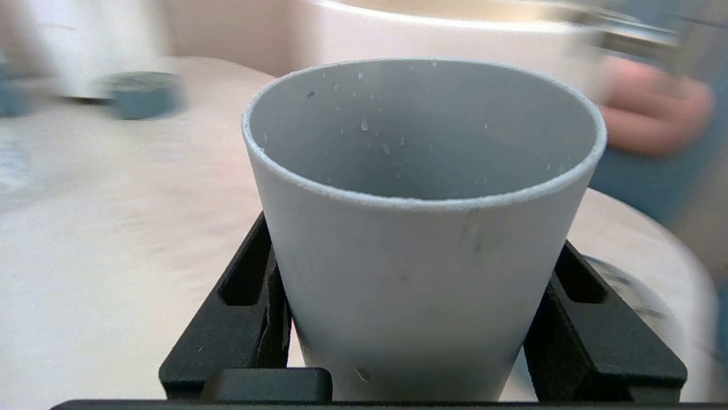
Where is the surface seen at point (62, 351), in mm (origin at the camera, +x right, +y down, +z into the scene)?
(-262, 122, 326)

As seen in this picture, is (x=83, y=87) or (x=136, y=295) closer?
(x=136, y=295)

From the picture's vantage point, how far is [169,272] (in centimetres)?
39.5

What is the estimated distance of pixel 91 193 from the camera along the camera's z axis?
0.509 meters

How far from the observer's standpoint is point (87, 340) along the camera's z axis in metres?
0.337

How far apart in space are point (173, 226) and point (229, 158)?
0.562ft

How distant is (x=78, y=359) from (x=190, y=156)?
34.6 cm

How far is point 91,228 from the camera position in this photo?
0.452 meters

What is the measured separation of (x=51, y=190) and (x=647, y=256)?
2.544 ft

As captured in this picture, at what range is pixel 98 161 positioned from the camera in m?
0.577

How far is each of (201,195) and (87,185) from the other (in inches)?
6.72

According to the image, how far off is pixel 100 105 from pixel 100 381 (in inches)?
25.27

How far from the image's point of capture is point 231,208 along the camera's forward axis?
0.478 metres

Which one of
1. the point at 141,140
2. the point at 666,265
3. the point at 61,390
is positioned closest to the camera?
the point at 61,390

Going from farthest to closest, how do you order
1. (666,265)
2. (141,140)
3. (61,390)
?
(141,140) → (666,265) → (61,390)

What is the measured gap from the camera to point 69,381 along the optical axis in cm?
30.6

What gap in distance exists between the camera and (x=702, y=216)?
35.90 inches

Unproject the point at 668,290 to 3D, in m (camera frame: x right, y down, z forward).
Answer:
(0.329, 0.084, 0.395)

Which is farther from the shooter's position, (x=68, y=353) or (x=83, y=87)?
(x=83, y=87)

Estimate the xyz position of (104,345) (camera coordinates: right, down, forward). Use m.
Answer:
(-0.230, 0.119, 0.332)

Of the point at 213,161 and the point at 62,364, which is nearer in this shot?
the point at 62,364

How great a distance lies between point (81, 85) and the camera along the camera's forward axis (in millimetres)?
691

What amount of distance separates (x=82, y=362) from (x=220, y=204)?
0.224 m
